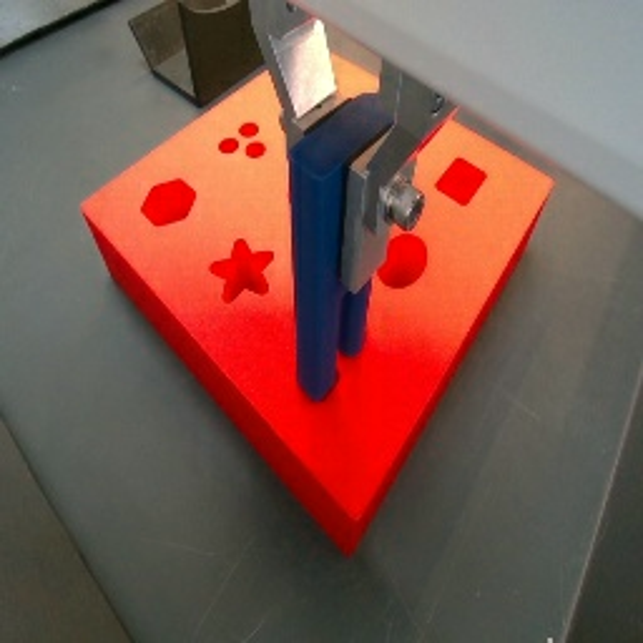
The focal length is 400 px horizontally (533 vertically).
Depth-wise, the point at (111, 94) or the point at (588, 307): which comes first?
The point at (588, 307).

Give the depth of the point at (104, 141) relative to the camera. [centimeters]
37.0 cm.

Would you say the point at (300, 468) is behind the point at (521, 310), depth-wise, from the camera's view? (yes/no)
No.

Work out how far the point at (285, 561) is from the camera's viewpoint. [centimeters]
20.4 cm.

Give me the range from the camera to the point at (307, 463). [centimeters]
17.7 cm.

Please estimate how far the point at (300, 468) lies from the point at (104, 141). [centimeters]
32.2 cm.

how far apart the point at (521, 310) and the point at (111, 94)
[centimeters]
42.0 cm.

